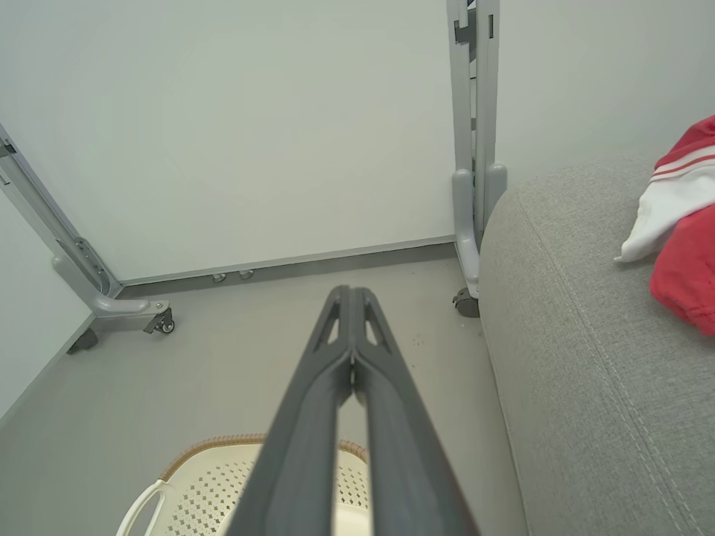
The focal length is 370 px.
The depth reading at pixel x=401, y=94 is 69 centimetres.
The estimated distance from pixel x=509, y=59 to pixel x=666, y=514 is 67 centimetres.
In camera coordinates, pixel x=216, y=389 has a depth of 74 centimetres.
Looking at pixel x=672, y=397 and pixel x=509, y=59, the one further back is pixel x=509, y=59.
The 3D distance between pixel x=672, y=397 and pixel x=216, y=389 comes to 73 centimetres.
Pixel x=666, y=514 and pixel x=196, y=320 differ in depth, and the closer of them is pixel x=666, y=514.
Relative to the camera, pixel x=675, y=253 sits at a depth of 25 centimetres.
